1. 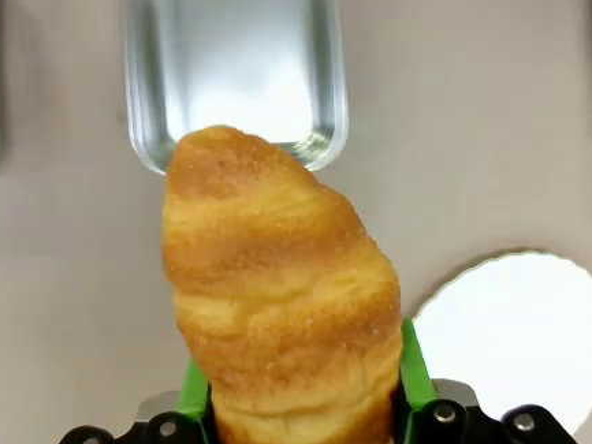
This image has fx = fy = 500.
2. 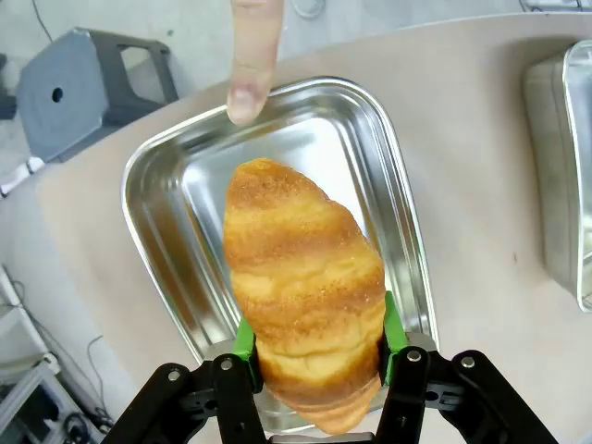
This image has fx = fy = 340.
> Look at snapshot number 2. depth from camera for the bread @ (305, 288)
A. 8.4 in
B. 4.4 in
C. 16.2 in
B
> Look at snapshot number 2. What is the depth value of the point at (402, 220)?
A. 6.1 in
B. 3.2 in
A
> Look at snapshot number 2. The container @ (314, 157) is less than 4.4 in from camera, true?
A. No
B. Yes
A
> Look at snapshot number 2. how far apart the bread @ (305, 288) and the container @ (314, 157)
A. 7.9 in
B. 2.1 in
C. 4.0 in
C
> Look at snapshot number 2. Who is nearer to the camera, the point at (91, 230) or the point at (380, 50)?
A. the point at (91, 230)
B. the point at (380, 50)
B
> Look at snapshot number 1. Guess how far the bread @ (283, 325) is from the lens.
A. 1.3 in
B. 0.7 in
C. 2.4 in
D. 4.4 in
D
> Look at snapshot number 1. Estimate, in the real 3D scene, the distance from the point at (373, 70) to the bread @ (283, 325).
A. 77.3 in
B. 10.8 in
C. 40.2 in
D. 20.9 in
B
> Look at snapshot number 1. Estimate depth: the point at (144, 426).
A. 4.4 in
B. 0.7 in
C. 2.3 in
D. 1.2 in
A
